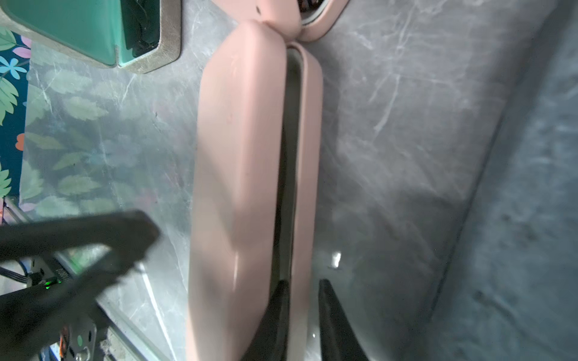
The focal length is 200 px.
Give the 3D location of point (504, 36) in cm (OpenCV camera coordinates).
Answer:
(8.3, -5.2, 8.0)

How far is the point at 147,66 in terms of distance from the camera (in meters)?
0.175

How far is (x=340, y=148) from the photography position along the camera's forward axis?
0.108m

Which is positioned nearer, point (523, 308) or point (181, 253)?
point (523, 308)

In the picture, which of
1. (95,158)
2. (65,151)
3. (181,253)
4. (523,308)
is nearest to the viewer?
(523,308)

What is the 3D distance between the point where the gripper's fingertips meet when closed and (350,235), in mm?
38

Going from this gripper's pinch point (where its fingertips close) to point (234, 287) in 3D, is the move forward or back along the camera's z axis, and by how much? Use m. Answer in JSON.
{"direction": "back", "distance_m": 0.021}

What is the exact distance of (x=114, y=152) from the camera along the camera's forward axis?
214 millimetres

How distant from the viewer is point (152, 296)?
182 millimetres

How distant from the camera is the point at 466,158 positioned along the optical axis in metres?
0.085

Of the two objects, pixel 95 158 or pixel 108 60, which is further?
pixel 95 158

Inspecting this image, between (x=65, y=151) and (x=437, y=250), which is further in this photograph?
(x=65, y=151)

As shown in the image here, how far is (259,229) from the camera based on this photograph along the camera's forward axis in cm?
7.7

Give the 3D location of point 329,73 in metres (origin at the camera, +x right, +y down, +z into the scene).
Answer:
(0.020, -0.052, 0.110)

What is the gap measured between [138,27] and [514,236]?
0.267m

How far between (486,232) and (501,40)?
2.81 inches

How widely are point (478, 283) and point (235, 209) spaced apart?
0.102 m

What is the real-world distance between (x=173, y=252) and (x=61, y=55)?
0.321 meters

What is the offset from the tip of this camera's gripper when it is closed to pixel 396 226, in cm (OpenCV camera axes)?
(4.8, -2.9, 0.1)

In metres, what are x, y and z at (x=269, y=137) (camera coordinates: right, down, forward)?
(-0.009, -0.014, 0.078)

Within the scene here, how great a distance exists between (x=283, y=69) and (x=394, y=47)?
57mm

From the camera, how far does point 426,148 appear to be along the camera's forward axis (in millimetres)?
91

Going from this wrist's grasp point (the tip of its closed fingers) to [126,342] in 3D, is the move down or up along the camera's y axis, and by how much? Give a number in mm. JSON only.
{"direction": "down", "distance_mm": 98}

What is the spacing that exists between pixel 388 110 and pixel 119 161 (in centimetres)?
25.2

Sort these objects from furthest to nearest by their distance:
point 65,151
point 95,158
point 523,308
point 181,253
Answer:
point 65,151 → point 95,158 → point 181,253 → point 523,308

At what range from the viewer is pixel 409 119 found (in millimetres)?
94

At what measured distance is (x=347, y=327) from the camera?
65mm
